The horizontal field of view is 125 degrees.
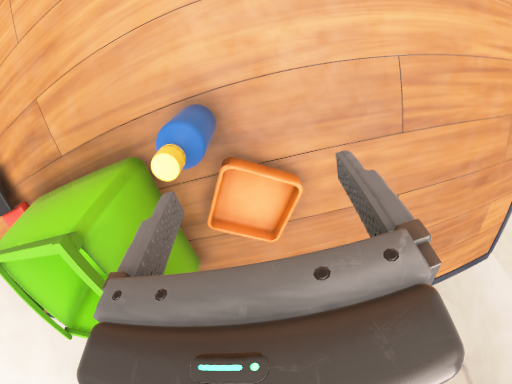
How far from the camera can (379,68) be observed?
0.841ft

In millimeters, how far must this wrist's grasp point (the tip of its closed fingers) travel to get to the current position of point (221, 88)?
182

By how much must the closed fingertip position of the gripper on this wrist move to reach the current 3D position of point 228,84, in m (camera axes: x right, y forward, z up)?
(-0.034, 0.120, 0.131)

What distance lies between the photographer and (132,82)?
0.868 feet

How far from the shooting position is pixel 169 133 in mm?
213

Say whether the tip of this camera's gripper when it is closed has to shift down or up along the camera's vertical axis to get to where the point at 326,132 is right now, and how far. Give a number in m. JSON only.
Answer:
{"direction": "up", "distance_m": 0.078}

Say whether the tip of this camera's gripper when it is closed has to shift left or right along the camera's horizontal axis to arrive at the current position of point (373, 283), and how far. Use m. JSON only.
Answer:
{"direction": "right", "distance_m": 0.031}

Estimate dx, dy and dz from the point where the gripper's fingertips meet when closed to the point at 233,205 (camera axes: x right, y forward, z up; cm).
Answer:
(-3.5, 21.7, -2.7)

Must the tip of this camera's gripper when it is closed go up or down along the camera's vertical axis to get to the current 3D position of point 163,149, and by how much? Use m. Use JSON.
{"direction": "up", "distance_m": 0.032}

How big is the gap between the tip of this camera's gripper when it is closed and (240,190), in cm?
20.3

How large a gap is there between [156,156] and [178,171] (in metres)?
0.023

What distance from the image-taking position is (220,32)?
0.237 metres

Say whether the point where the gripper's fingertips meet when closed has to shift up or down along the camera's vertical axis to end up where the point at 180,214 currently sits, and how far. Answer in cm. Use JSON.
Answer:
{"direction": "down", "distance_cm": 2.1}

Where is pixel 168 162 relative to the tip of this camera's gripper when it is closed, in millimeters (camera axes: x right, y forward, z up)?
(-74, 35, 20)

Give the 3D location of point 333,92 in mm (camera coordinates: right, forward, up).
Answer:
(103, 279, 132)

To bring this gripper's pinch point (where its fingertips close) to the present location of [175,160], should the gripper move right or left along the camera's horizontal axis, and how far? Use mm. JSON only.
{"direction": "left", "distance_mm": 67}

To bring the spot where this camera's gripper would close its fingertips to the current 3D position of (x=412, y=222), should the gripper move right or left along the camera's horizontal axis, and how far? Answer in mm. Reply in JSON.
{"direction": "right", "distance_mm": 62}

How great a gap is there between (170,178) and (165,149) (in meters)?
0.026

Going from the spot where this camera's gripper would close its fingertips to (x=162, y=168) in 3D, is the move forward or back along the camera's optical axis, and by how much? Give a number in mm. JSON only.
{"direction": "forward", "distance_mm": 38}

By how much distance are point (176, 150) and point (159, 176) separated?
0.091ft
